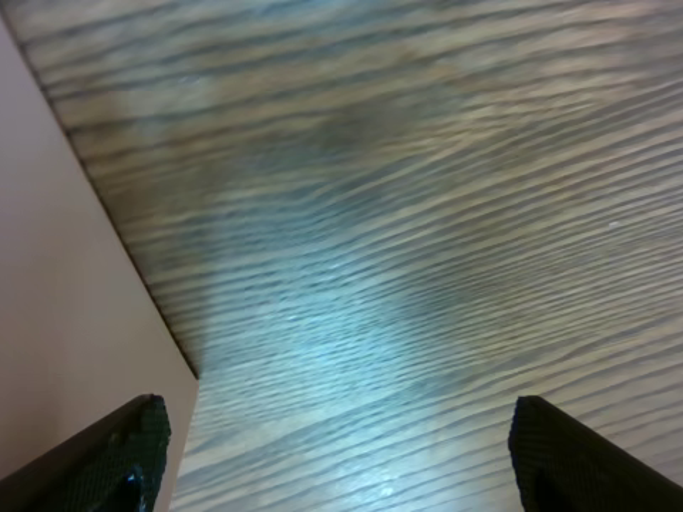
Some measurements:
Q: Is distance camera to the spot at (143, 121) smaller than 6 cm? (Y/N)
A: N
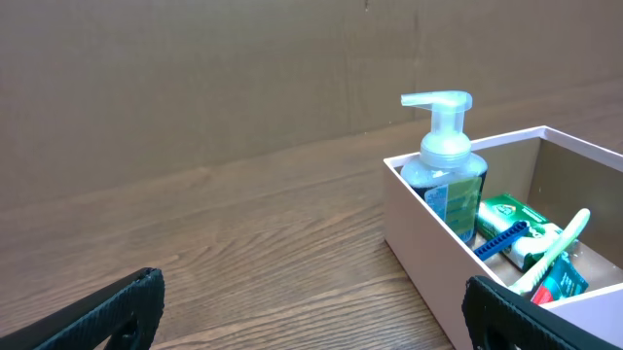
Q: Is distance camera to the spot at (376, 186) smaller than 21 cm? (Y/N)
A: N
